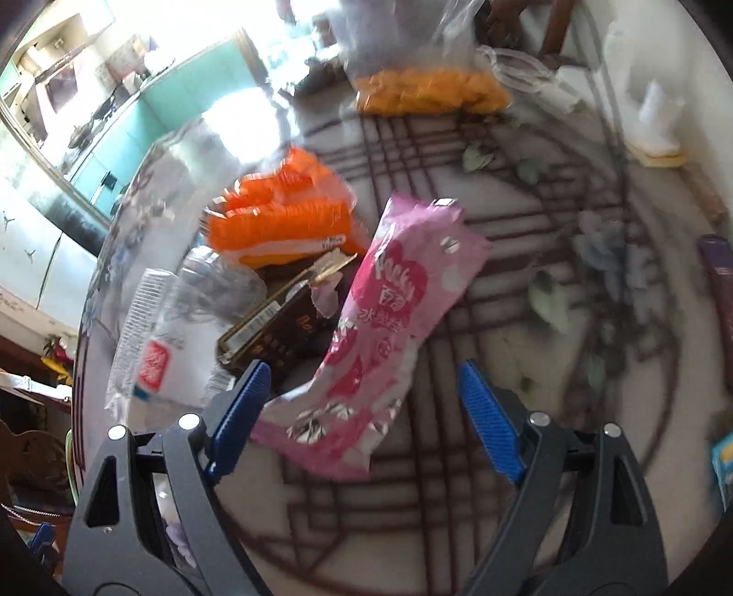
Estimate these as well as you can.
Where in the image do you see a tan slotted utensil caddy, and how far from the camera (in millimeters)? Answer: I can't find the tan slotted utensil caddy in this picture.
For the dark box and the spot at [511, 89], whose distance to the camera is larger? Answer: the spot at [511, 89]
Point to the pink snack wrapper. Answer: [376, 335]
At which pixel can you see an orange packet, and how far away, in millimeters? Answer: [280, 220], 157 mm
